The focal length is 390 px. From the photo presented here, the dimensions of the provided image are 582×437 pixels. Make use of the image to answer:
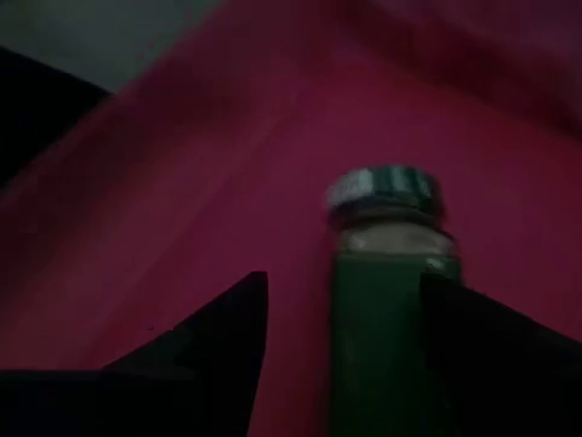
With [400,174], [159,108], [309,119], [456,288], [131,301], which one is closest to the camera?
[456,288]

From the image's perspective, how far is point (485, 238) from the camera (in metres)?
0.16

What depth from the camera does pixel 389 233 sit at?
120 mm

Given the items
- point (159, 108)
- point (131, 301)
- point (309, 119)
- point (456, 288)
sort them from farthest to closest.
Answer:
point (309, 119)
point (159, 108)
point (131, 301)
point (456, 288)

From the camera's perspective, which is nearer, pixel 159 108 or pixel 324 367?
pixel 324 367

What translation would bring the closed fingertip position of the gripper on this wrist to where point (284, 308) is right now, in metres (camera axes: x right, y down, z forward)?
(-0.019, 0.016, 0.044)

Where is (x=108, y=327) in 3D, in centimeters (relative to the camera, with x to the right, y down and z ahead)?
(-6.9, 4.1, 15.1)

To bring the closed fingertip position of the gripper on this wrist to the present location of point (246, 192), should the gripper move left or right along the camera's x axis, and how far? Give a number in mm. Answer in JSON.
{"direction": "left", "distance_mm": 36}

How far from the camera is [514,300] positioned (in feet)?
0.49

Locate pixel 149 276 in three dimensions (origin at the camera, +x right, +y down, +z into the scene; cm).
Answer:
(-5.7, 2.3, 16.1)

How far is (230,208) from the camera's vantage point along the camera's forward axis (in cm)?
17.6

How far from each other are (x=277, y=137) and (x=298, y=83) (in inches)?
1.48

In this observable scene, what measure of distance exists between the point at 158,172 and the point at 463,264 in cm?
13.7

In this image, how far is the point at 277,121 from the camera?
198 millimetres

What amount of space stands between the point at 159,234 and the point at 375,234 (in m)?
0.10

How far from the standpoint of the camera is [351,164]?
0.18m

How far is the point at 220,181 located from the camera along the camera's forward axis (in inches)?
7.15

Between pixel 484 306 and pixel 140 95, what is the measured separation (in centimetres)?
15.5

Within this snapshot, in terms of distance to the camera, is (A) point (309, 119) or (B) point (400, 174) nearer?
(B) point (400, 174)

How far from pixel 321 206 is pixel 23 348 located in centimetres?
12.7

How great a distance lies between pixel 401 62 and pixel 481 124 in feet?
0.19

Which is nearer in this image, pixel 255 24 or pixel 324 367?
pixel 324 367

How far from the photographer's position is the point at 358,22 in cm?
21.5

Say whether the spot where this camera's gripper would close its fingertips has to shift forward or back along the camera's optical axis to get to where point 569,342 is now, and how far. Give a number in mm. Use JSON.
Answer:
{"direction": "back", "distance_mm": 44}

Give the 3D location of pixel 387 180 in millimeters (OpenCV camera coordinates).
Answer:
(33, -13, 132)

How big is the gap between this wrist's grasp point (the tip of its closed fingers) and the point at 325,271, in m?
0.05

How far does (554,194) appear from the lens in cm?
17.2
